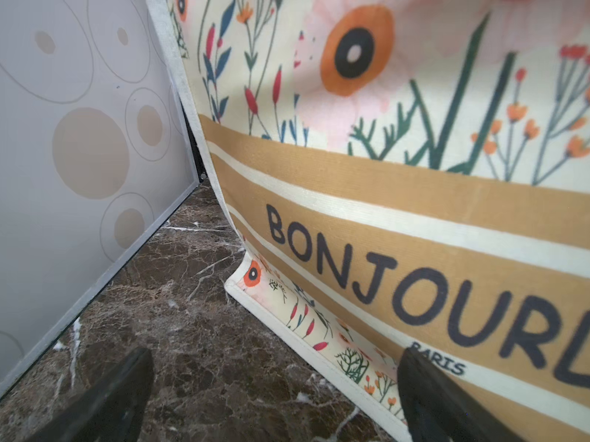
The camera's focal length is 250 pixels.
Verify: point (152, 354) has smaller depth from the camera than point (482, 409). (yes/no)
No.
Along the viewing direction, how far away is point (207, 326)? Use a full sentence.
The distance between the lens and point (207, 326) is 0.229 meters.
Depth estimate for point (293, 412), please. Use a full sentence.
From the viewpoint of this photo, point (293, 412) is 0.180 meters away.
Is point (111, 192) farther from the camera than point (10, 398)? (yes/no)
Yes.
What's the depth of point (8, 348) in this frame? Use a full sentence.
From the viewpoint of this photo, point (8, 348) is 0.223 meters away.
